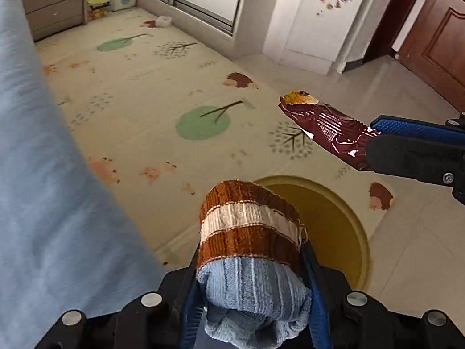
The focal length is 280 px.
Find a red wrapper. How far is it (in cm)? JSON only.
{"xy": [338, 132], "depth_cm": 13.5}
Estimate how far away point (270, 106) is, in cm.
110.1
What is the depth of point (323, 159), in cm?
98.7
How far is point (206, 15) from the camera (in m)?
1.26
